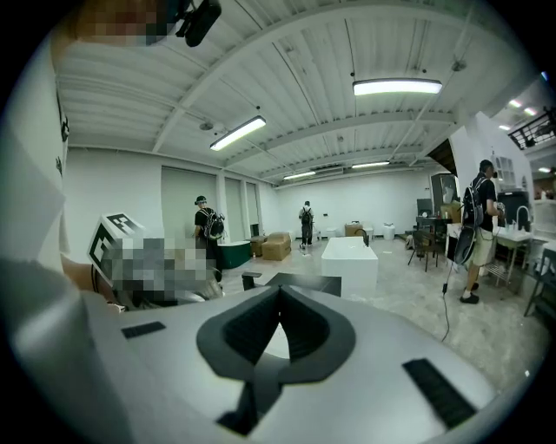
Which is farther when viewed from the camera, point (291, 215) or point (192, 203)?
point (291, 215)

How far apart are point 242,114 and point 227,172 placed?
248.7 cm

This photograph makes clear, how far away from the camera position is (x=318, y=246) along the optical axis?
4.68 metres

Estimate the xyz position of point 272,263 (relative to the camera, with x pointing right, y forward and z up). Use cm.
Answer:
(-20.2, 354.5, -113.7)

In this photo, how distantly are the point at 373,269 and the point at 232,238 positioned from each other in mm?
4060

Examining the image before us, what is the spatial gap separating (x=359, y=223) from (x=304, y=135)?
159.40 inches

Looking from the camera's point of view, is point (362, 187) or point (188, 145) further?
point (362, 187)

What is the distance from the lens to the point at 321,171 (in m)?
4.69

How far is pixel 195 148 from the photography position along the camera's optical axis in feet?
8.58

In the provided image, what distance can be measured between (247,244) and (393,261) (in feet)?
12.98

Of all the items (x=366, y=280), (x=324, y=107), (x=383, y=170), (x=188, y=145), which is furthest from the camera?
(x=383, y=170)

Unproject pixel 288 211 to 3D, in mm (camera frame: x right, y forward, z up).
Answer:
(385, 5464, 467)

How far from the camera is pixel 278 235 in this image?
4163 mm

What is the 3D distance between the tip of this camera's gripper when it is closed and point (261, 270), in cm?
323.1

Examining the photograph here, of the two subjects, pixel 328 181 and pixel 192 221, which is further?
pixel 328 181

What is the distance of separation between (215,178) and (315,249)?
4.11 m

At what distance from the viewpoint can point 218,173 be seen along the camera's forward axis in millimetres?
3735

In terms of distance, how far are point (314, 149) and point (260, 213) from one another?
3.11 m

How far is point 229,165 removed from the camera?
3.53 meters

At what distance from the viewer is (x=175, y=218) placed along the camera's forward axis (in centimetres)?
274.9

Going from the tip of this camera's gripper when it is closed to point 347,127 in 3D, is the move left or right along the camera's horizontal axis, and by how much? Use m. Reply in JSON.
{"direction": "right", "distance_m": 1.329}

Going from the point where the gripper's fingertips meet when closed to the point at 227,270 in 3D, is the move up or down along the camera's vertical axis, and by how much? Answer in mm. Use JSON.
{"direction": "down", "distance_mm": 1210}

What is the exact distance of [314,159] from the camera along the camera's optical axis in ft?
13.60

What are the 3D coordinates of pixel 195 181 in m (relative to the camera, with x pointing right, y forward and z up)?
(-2.366, 3.265, 1.151)

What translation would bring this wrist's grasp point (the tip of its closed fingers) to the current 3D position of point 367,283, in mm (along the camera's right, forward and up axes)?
(1237, 1430, -798)

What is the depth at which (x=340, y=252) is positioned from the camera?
6.422ft

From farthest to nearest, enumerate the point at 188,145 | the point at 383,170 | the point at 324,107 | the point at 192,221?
the point at 383,170 > the point at 192,221 > the point at 188,145 > the point at 324,107
